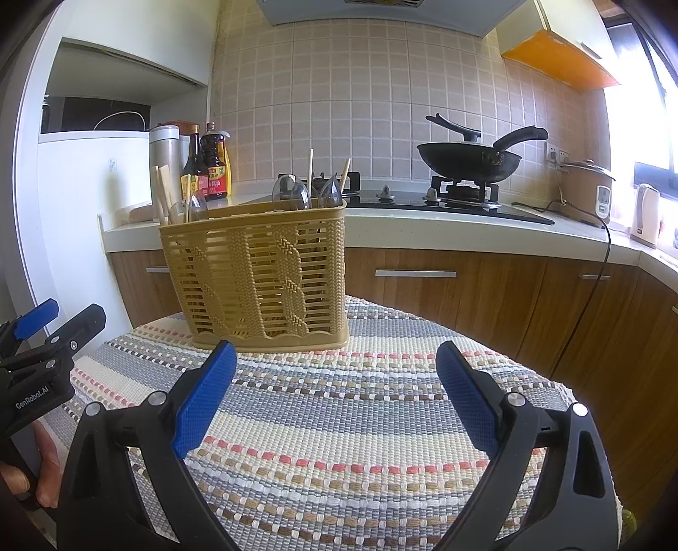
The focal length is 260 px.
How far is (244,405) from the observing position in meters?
0.194

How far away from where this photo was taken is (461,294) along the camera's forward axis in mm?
442

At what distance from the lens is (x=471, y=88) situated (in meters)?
0.728

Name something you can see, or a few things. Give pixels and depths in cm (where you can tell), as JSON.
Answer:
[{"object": "kitchen counter", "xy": [466, 225], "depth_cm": 37.6}, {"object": "black wok", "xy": [470, 159], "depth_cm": 52.2}, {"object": "rice cooker", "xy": [587, 187]}]

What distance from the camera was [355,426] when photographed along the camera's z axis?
17.6 cm

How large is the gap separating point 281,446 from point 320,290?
14.0 cm

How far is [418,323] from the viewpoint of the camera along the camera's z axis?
0.971ft

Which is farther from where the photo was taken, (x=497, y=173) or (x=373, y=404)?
(x=497, y=173)

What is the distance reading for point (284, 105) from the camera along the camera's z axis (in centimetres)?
81.4

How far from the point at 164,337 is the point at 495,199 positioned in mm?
846

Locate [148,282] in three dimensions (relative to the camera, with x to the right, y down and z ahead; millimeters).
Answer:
(-421, 16, 470)

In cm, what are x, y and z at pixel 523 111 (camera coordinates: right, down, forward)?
(78.6, -69.7, 72.6)

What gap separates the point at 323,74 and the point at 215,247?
90.8 centimetres

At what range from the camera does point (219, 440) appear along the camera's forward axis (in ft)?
0.517

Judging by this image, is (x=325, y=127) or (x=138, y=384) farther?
(x=325, y=127)

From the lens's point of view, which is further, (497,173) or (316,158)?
(316,158)

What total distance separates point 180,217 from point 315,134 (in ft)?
2.610

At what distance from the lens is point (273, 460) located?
0.483 ft
